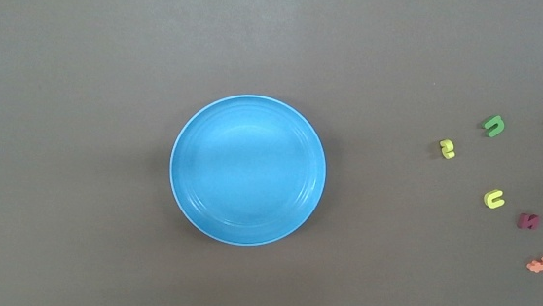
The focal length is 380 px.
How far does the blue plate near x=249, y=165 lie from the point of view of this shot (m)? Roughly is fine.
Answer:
The z-distance from the camera to the blue plate near x=249, y=165 is 0.49 m.
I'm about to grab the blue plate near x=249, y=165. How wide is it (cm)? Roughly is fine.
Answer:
The real width of the blue plate near x=249, y=165 is roughly 19 cm.
